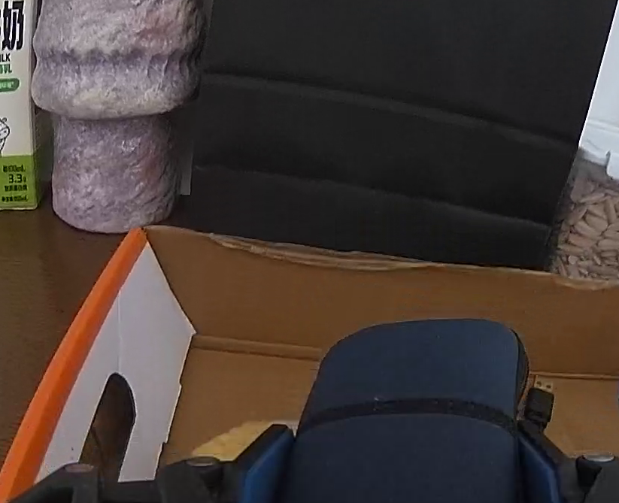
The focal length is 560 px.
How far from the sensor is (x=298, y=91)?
0.36 meters

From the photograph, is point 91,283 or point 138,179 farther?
point 138,179

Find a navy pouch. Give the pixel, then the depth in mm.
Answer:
[414, 446], 111 mm

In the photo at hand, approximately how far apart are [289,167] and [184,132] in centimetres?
10.7

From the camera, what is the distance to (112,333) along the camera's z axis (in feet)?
0.73

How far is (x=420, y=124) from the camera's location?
1.168ft

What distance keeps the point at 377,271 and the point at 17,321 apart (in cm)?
22.0

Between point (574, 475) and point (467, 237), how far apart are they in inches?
11.86

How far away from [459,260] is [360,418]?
0.29m

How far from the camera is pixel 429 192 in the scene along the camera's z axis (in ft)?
1.23

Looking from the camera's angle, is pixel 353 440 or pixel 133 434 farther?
pixel 133 434

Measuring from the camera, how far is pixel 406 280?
0.28m

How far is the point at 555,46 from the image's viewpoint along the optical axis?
31.4 cm

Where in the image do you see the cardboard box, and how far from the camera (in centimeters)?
(406, 280), 28.5 centimeters

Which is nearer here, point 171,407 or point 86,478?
point 86,478

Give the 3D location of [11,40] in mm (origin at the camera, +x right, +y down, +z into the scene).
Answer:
(-235, -164, 369)

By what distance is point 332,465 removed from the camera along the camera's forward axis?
0.11 metres

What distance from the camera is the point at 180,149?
0.44 meters

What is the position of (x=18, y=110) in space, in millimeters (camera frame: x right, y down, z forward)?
(-235, -113, 396)
